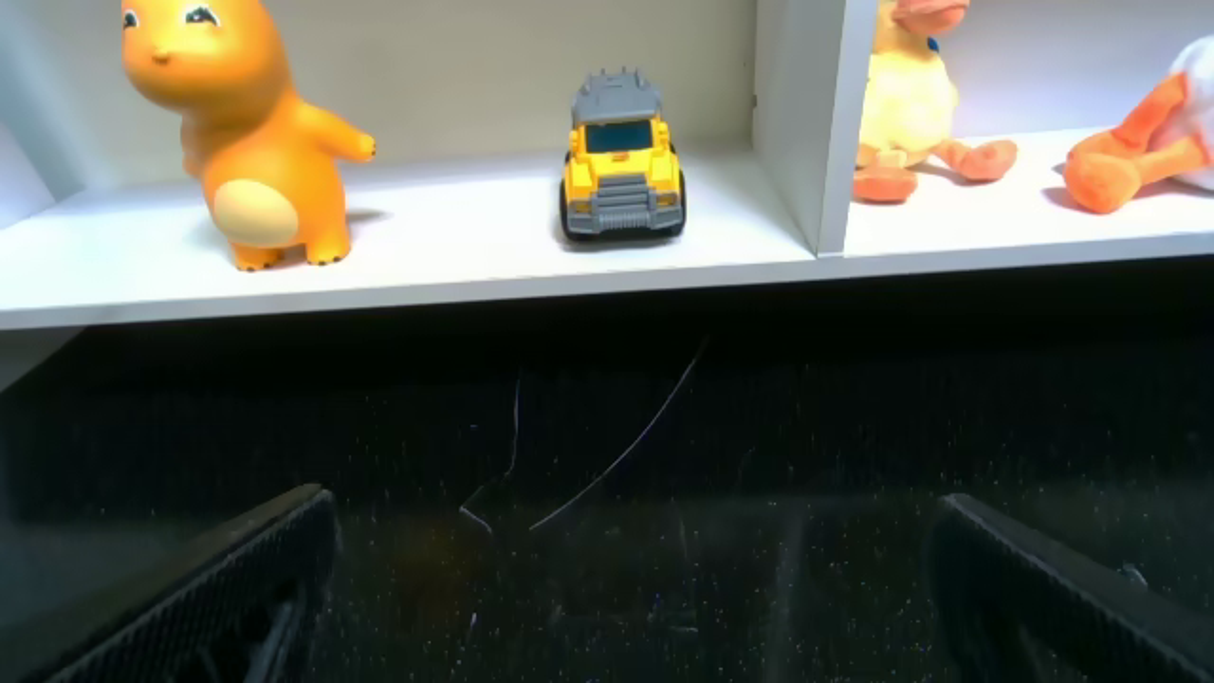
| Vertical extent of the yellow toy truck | 6.7 centimetres |
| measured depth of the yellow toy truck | 28.6 centimetres |
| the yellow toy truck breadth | 5.3 centimetres |
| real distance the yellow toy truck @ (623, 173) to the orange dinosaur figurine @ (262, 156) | 17.0 centimetres |
